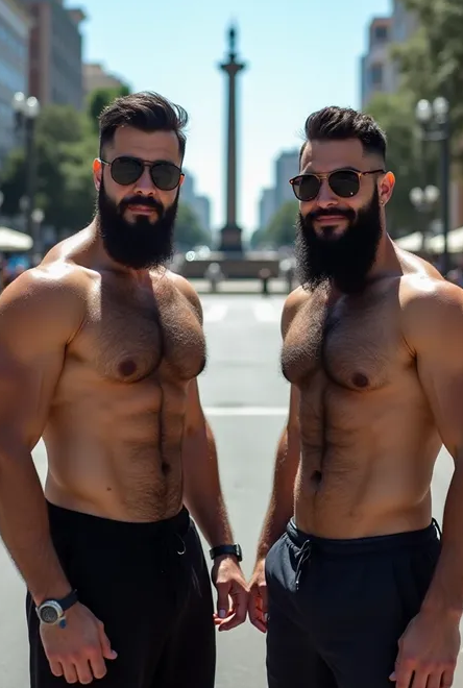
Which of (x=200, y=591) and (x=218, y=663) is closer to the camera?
(x=200, y=591)

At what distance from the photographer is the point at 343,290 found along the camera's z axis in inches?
117

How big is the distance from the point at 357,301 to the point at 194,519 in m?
1.04

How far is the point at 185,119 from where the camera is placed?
3.15 metres

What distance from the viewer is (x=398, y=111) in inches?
2709

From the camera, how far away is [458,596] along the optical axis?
2.68 metres

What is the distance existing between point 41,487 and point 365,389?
2.69 feet

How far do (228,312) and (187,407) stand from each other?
29.4 meters

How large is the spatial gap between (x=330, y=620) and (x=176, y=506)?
1.77 ft

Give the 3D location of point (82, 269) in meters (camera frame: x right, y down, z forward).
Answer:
(-0.38, -0.19, 2.97)

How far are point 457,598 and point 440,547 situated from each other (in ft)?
0.60

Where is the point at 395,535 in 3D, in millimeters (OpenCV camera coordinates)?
(408, 475, 2862)

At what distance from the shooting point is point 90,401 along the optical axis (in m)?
2.93

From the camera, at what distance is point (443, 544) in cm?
272

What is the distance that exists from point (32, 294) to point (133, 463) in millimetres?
527

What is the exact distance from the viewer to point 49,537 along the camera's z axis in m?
2.77

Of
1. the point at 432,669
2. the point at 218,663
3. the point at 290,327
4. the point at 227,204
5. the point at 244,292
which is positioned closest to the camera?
the point at 432,669

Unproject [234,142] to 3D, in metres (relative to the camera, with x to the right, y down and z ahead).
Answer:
(0.14, -11.15, 63.87)

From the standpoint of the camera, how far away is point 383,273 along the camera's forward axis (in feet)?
9.65

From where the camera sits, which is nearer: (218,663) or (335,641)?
(335,641)

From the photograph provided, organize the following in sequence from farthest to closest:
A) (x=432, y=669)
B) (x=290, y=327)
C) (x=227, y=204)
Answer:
(x=227, y=204), (x=290, y=327), (x=432, y=669)

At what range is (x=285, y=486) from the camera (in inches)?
131

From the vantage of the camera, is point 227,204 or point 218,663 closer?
point 218,663
